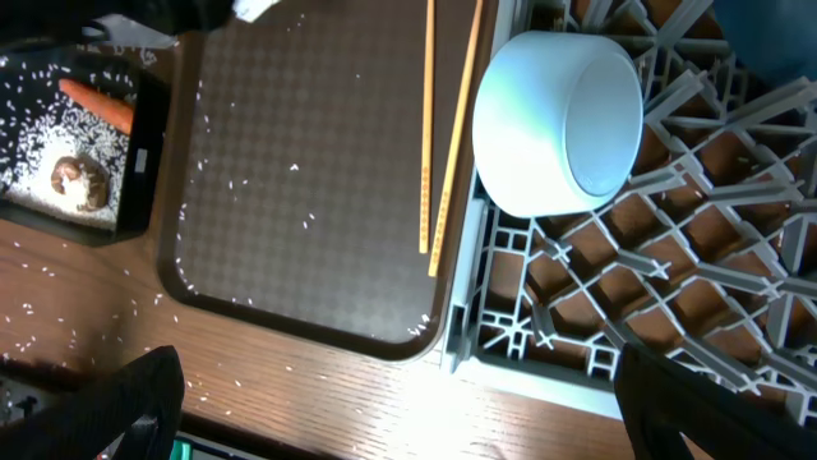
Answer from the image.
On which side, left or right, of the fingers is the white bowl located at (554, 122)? Right
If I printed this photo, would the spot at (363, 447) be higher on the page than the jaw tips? No
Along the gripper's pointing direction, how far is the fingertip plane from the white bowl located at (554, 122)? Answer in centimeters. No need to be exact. ~15 centimeters
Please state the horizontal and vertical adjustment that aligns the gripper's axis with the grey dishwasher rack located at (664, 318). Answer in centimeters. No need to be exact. Right by 19 centimeters / down by 12 centimeters
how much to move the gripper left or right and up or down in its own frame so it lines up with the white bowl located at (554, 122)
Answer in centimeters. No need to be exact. Right by 8 centimeters / up by 3 centimeters
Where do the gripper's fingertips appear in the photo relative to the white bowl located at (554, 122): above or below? Below
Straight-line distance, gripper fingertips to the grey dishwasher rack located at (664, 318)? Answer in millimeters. ~286 millimeters
